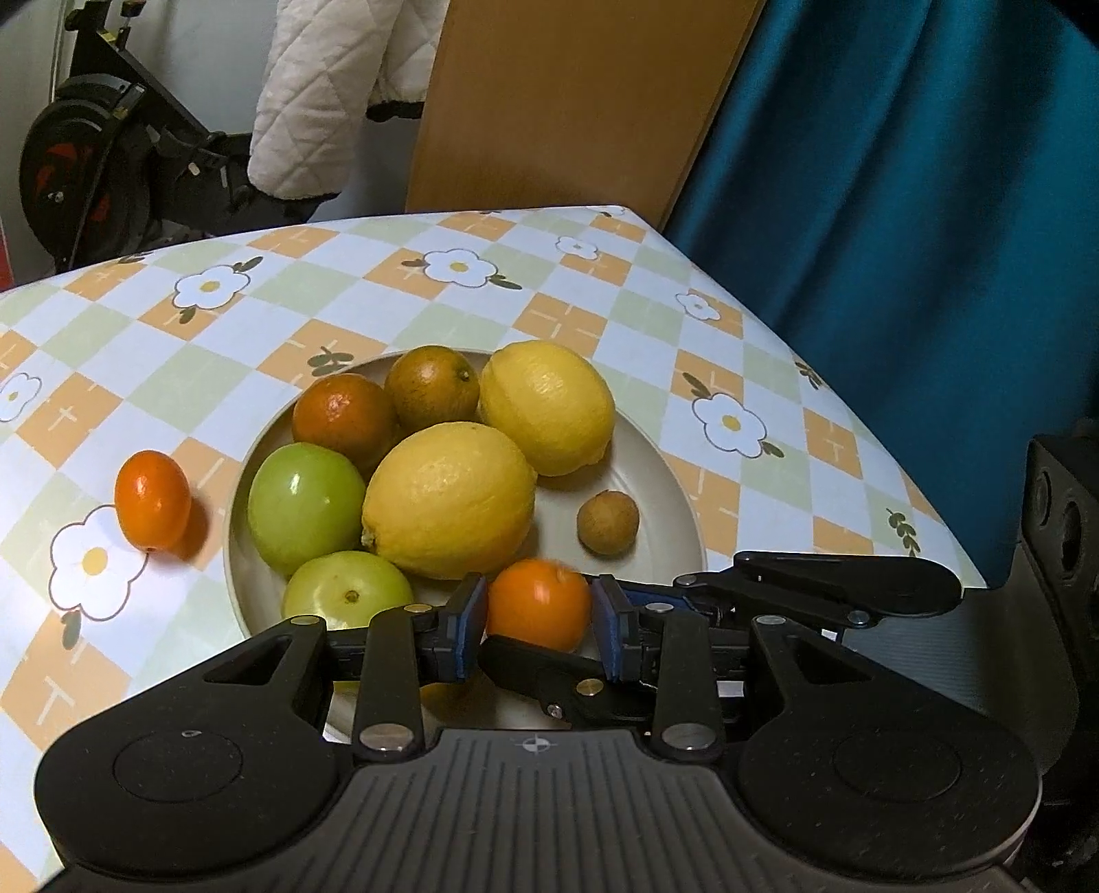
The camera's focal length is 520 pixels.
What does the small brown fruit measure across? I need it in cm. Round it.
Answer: 3 cm
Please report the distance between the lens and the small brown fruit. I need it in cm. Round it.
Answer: 21 cm
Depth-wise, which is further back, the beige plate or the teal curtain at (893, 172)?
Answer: the teal curtain
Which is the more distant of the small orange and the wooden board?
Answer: the wooden board
